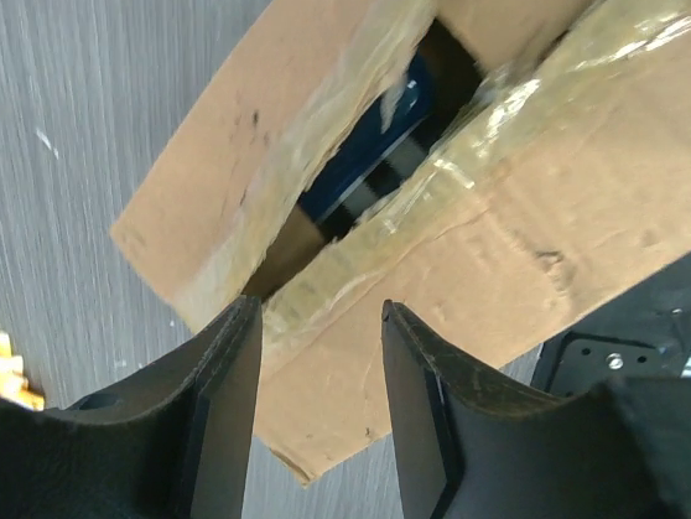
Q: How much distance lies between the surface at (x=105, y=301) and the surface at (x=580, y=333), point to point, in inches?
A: Approx. 14.4 inches
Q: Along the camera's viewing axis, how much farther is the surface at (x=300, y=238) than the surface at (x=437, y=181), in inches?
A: Approx. 2.2 inches
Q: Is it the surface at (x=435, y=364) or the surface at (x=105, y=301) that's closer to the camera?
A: The surface at (x=435, y=364)
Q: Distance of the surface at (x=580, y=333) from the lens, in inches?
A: Approx. 14.3 inches
